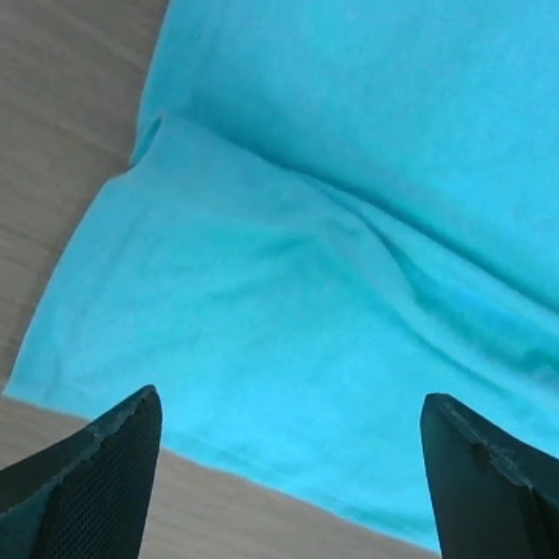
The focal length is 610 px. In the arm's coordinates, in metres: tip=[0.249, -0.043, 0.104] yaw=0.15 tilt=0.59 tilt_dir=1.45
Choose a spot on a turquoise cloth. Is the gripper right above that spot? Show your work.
Turquoise cloth: pixel (502, 183)
Where the gripper would land: (255, 304)
Error right in the picture: about 0.098 m
Error up in the picture: about 0.045 m
Picture right, in the arm's axes = (cos(yaw), sin(yaw)) = (cos(0.15), sin(0.15)) = (0.989, 0.149)
Picture up, in the arm's axes = (-sin(yaw), cos(yaw)) = (-0.149, 0.989)
Move = error right * picture right + error up * picture up = 0.098 * (0.989, 0.149) + 0.045 * (-0.149, 0.989) = (0.090, 0.059) m
Target = tip + move = (0.249, -0.043) + (0.090, 0.059) = (0.339, 0.016) m
Length of the move = sqrt(0.090^2 + 0.059^2) = 0.108 m
Lined up (within 0.02 m)? 0.108 >= 0.02, so no
